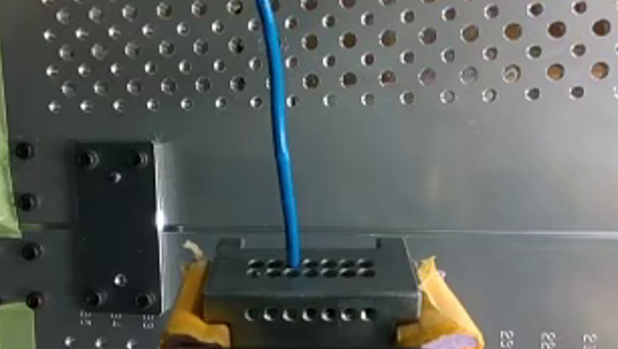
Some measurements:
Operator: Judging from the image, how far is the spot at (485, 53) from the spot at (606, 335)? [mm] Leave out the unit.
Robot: 154
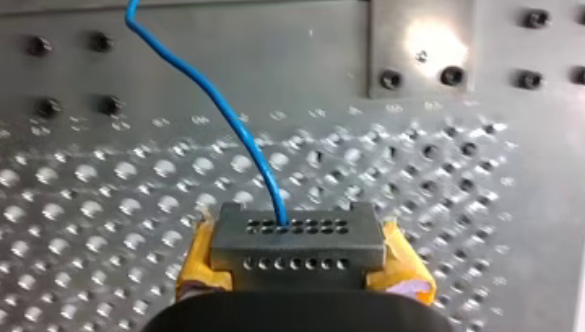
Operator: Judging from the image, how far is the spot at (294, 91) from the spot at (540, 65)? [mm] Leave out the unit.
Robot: 125
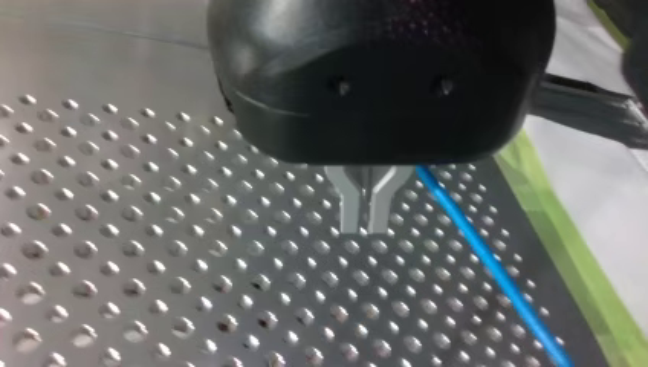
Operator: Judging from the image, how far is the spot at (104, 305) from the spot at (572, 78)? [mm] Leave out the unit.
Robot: 555
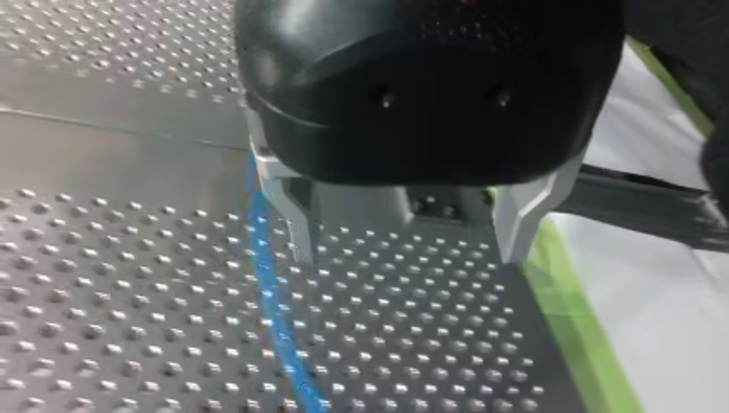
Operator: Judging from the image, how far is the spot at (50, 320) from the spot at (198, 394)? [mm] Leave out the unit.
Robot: 86
